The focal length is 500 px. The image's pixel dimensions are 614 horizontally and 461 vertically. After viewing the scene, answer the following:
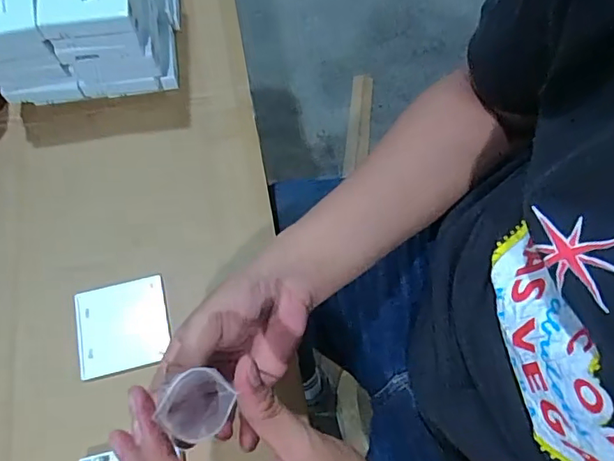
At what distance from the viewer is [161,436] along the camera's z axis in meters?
0.25

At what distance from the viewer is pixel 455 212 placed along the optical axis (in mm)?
428

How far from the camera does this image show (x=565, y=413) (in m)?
0.27

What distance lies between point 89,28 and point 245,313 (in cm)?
31.4

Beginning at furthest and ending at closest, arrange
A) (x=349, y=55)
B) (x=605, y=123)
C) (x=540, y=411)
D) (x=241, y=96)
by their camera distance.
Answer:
1. (x=349, y=55)
2. (x=241, y=96)
3. (x=540, y=411)
4. (x=605, y=123)

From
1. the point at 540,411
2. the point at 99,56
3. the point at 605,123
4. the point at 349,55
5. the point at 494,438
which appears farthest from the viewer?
the point at 349,55

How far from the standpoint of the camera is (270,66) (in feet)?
4.87

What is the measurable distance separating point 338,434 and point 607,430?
94.0 centimetres

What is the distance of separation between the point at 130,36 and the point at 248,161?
0.17m

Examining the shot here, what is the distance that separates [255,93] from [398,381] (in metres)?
1.15

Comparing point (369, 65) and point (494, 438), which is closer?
point (494, 438)

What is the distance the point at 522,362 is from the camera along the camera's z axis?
30.1cm

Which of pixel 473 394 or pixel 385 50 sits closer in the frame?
pixel 473 394

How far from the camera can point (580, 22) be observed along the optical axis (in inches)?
10.73

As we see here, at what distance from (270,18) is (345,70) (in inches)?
11.00

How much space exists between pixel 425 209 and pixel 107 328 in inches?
12.63

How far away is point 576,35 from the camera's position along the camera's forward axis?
0.28 meters

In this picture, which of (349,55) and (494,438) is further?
(349,55)

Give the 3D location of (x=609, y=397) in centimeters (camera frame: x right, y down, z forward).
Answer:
(13.8, 7.6, 23.0)

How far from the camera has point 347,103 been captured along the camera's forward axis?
1567 mm

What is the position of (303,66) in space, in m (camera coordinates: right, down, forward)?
(-0.012, -0.502, 1.535)

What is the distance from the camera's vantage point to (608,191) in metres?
0.26

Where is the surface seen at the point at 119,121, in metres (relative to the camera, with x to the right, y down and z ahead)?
(-0.216, -0.125, 0.574)
